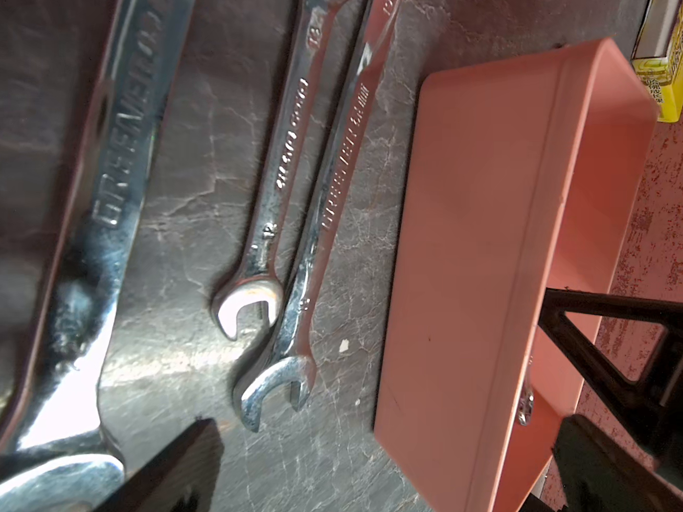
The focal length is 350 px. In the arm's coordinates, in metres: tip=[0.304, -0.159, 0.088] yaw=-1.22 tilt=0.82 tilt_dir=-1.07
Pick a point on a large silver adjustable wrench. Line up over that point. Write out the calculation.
Large silver adjustable wrench: at (49, 466)
Where the gripper would land: (250, 315)
Gap right in the image: about -0.067 m
Gap up in the image: about -0.017 m
Image right, in the arm's axes = (cos(yaw), sin(yaw)) = (cos(-1.22), sin(-1.22)) = (0.344, -0.939)
Image up, in the arm's axes = (-sin(yaw), cos(yaw)) = (0.939, 0.344)
Move = gap right * image right + gap up * image up = -0.067 * (0.344, -0.939) + (-0.017) * (0.939, 0.344) = (-0.039, 0.057) m
Target = tip + move = (0.304, -0.159) + (-0.039, 0.057) = (0.265, -0.102) m
Distance to move = sqrt((-0.039)^2 + 0.057^2) = 0.069 m
Lined up already (within 0.02 m)? 0.069 >= 0.02, so no
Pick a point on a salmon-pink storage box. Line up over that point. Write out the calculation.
Salmon-pink storage box: at (534, 128)
Where the gripper would land: (250, 315)
Gap right in the image: about 0.089 m
Gap up in the image: about 0.068 m
Image right, in the arm's axes = (cos(yaw), sin(yaw)) = (cos(-1.22), sin(-1.22)) = (0.344, -0.939)
Image up, in the arm's axes = (-sin(yaw), cos(yaw)) = (0.939, 0.344)
Move = gap right * image right + gap up * image up = 0.089 * (0.344, -0.939) + 0.068 * (0.939, 0.344) = (0.094, -0.060) m
Target = tip + move = (0.304, -0.159) + (0.094, -0.060) = (0.398, -0.219) m
Distance to move = sqrt(0.094^2 + (-0.060)^2) = 0.112 m
Lined up already (within 0.02 m)? 0.112 >= 0.02, so no
